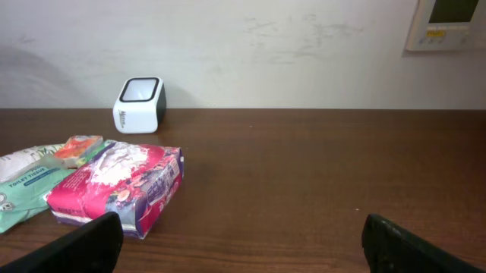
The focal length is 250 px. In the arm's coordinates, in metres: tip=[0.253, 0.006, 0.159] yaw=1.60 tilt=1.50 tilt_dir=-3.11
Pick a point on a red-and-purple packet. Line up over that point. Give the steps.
Red-and-purple packet: at (125, 183)
Going straight down, the gripper lands: below the picture
Error right in the picture ≈ -0.142 m
Error up in the picture ≈ 0.162 m
Picture right, in the arm's axes = (cos(yaw), sin(yaw)) = (cos(1.60), sin(1.60)) = (-0.029, 1.000)
Picture up, in the arm's axes = (-sin(yaw), cos(yaw)) = (-1.000, -0.029)
Move = error right · picture right + error up · picture up = -0.142 · (-0.029, 1.000) + 0.162 · (-1.000, -0.029) = (-0.158, -0.147) m
Target = tip + move = (0.253, 0.006) + (-0.158, -0.147) = (0.095, -0.141) m
Length of the move = √((-0.158)² + (-0.147)²) = 0.216 m
Lined up before the move (within 0.02 m)? 0.216 ≥ 0.02, so no
